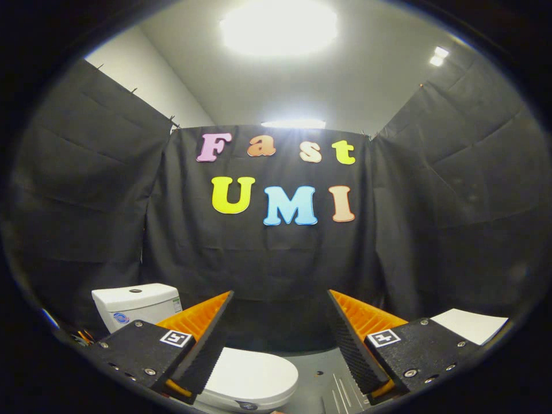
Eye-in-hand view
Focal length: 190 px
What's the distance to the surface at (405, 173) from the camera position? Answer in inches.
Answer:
36.2in
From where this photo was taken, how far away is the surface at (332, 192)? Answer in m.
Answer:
1.281m
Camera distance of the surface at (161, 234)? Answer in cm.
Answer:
114.8cm
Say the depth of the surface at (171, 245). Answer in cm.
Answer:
114.0cm
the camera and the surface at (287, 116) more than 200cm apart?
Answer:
yes
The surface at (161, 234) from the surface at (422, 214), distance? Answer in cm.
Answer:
160.6cm
